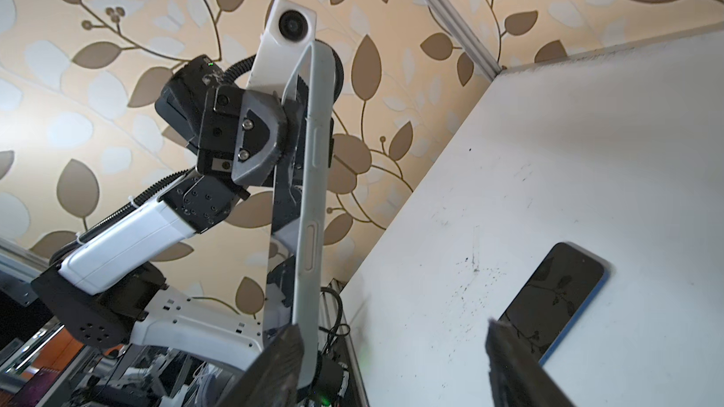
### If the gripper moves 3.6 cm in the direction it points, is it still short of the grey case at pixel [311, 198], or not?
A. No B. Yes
B

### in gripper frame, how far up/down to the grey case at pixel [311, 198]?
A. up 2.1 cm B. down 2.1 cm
A

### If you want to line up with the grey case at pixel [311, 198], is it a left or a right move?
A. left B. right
A

